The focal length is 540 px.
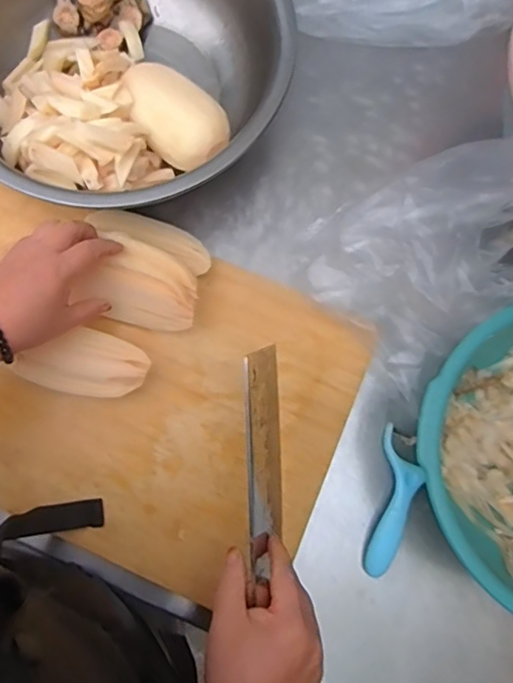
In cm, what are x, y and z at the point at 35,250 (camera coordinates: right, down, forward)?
(-19.9, -8.2, 45.6)

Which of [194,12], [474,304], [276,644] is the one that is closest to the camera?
[276,644]

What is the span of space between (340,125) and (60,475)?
1.636 feet

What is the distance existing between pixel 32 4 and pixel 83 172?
26.6cm

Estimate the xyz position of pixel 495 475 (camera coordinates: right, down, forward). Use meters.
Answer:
(0.224, 0.127, 0.553)

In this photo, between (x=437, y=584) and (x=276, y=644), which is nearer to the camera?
(x=276, y=644)

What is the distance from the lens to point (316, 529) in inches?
21.95

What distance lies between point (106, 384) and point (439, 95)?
53.1 centimetres

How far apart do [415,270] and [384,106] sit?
25.9 centimetres

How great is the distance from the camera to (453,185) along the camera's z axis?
1.590 ft

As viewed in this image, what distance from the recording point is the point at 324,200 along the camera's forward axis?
0.619 metres

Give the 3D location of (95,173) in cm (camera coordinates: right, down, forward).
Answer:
(-17.0, -17.7, 54.0)

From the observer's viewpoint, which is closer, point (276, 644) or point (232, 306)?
point (276, 644)

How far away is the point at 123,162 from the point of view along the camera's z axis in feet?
1.779

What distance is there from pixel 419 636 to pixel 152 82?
24.91 inches

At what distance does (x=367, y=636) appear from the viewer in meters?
0.548

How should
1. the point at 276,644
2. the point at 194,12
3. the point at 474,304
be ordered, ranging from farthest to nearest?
the point at 194,12
the point at 474,304
the point at 276,644

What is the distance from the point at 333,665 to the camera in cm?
53.4

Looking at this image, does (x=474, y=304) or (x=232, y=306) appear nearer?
(x=474, y=304)

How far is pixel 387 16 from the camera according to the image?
2.107ft

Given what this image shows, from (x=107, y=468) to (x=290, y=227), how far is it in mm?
327

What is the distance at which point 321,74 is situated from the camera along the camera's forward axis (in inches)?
25.40

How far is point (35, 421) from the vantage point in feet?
1.725
